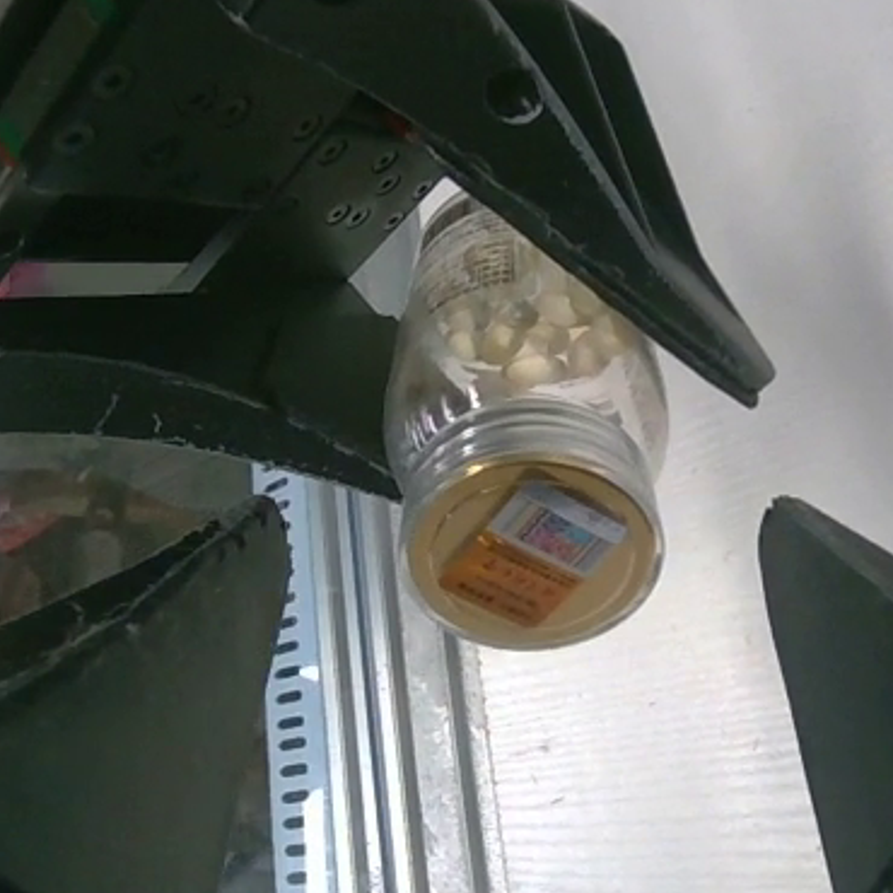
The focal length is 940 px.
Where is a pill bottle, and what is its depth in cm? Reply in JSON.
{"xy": [527, 423], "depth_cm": 13.7}
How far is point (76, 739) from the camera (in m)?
0.08
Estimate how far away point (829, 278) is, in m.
0.31
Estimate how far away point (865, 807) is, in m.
0.10
